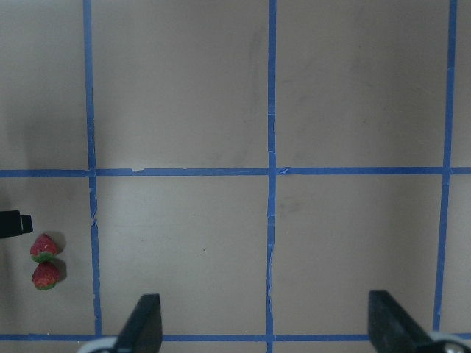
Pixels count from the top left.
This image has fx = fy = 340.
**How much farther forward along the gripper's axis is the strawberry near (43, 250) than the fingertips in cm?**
27.9

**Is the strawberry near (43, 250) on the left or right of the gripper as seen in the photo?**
left

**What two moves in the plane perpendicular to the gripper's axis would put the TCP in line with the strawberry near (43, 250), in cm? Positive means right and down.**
-27.0, 6.8

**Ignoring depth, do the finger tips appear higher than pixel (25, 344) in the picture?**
yes

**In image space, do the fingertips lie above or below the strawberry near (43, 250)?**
below

